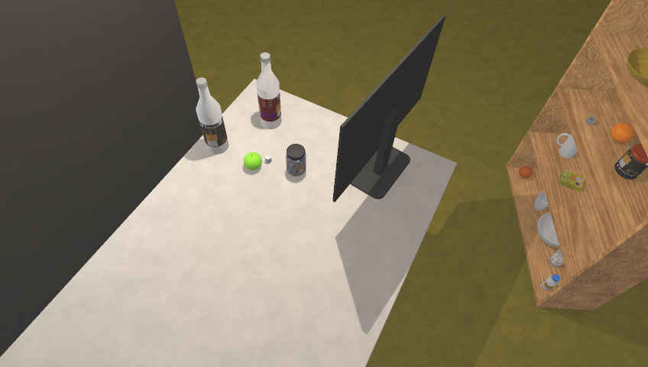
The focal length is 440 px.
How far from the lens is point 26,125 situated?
1304mm

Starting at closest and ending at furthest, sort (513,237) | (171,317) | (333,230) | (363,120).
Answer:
1. (363,120)
2. (171,317)
3. (333,230)
4. (513,237)

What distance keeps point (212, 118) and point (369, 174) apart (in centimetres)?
54.0

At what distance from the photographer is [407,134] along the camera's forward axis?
246.0 centimetres

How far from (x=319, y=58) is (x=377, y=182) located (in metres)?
1.548

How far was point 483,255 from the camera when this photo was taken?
6.763ft

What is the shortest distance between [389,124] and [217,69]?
1727 millimetres

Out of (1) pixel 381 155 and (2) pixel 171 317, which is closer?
(2) pixel 171 317

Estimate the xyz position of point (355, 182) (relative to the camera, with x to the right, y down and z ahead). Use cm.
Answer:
(10.5, -0.4, 146.7)

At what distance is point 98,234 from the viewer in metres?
1.806

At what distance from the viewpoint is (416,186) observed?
58.27 inches

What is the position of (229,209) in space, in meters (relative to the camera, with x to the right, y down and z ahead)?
(-0.300, 0.084, 1.402)

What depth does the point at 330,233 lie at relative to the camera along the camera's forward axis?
1.368m

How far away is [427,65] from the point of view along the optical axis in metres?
1.385

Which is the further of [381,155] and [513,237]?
[513,237]

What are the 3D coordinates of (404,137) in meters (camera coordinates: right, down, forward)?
(0.447, -0.257, 2.450)

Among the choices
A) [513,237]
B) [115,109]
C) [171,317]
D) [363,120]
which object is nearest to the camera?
[363,120]

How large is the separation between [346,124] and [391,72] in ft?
0.703

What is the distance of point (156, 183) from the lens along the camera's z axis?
6.627ft

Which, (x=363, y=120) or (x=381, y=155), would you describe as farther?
(x=381, y=155)

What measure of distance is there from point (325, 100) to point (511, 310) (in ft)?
4.831

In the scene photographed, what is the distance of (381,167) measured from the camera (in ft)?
4.775

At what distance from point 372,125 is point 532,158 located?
1.427m
